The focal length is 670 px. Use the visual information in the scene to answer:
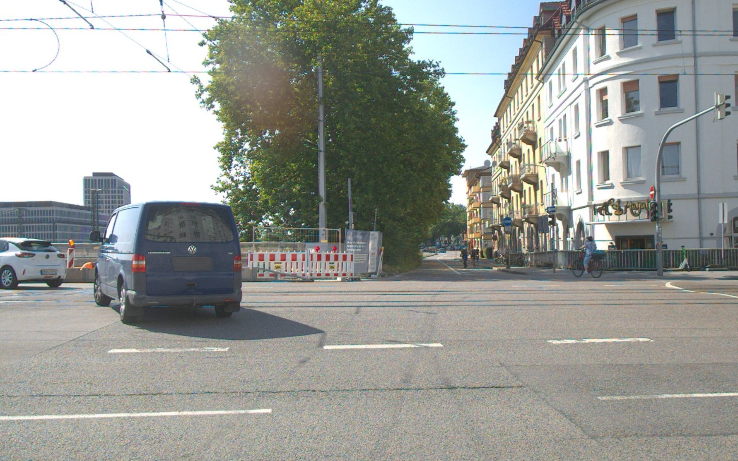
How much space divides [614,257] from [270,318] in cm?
2549

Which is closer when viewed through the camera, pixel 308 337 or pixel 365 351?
pixel 365 351

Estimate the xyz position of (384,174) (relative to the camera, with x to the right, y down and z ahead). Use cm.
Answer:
(77, -271, 3364)

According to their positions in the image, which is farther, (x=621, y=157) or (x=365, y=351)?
(x=621, y=157)

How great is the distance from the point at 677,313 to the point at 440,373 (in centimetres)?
643

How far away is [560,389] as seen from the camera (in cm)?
660

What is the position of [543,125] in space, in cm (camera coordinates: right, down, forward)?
(1417, -813, 5390)

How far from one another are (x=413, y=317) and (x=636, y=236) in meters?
28.3

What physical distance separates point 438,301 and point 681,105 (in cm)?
2660

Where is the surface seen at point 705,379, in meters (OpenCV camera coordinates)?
(3.50, 1.48, 6.88)

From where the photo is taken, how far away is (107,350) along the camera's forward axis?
856cm

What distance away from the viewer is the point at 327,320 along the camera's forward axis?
11.4 meters

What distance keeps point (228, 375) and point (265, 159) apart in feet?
93.0

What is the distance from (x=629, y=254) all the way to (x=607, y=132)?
825cm

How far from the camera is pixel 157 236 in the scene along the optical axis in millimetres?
10383

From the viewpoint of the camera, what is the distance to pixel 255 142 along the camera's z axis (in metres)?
35.2

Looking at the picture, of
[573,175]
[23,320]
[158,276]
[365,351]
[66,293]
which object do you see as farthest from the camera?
[573,175]

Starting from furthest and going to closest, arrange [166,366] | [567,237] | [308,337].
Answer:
[567,237], [308,337], [166,366]

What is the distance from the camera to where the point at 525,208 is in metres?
59.5

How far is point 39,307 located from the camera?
1315 cm

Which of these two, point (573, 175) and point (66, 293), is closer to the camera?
point (66, 293)

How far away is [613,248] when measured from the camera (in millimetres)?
32889

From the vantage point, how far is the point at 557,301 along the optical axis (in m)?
13.9
